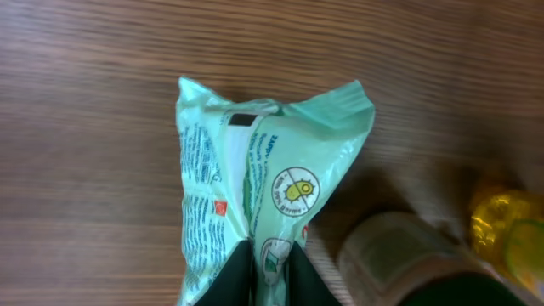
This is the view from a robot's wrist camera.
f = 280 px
The spot at 402,65 appears at a camera distance of 0.151 m.
Along the camera's viewing axis, the spot at 304,281 is 0.065 m out.
Measured from the camera, the farther of the spot at 411,269 and the spot at 338,211 is the spot at 338,211.
From the viewpoint of this photo, the spot at 480,127 is 0.168 m away.
